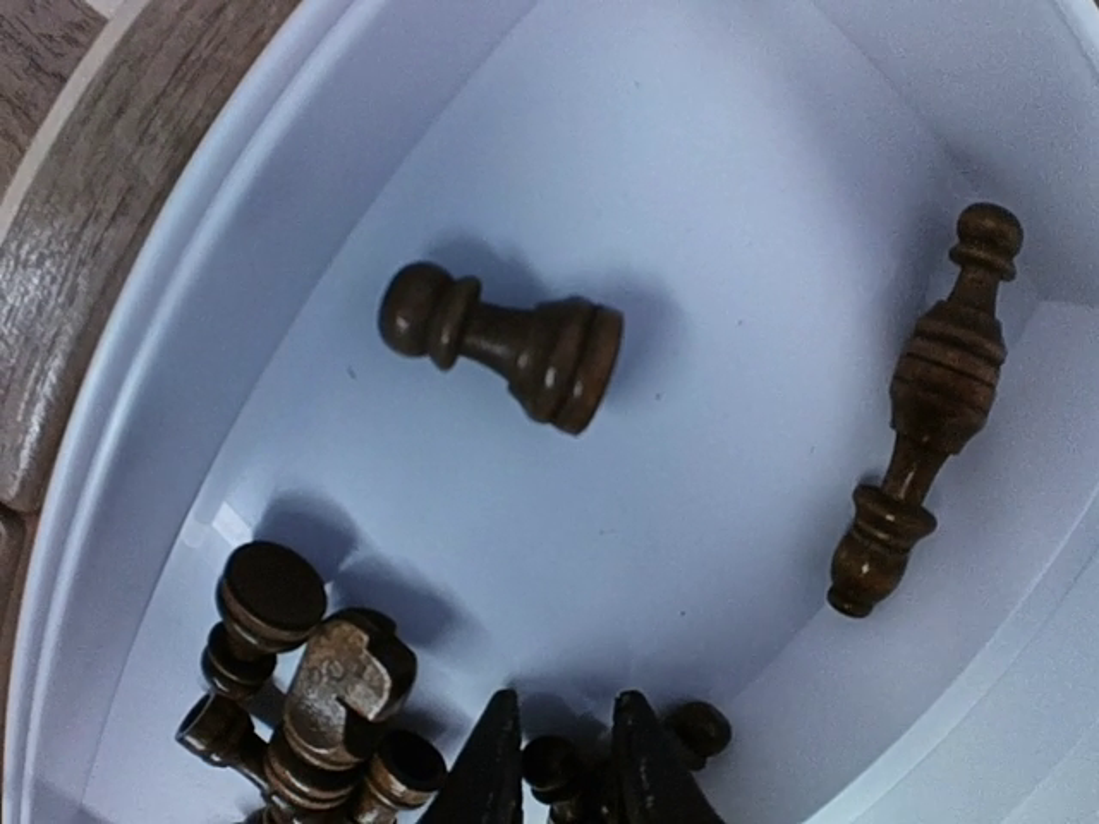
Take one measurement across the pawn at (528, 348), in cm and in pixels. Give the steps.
True size ≈ 2.7 cm
Edge pixels: (385, 294), (608, 378)
Size in the image = √((608 - 385)² + (378 - 294)²) = 238 px
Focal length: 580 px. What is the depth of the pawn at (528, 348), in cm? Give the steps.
Depth = focal length × true size / size in the image = 580 × 2.7 / 238 = 6.6 cm
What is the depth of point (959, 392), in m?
0.072
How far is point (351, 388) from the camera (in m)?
0.073
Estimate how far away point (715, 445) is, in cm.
8.2
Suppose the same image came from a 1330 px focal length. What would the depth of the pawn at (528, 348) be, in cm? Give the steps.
Depth = focal length × true size / size in the image = 1330 × 2.7 / 238 = 15.1 cm
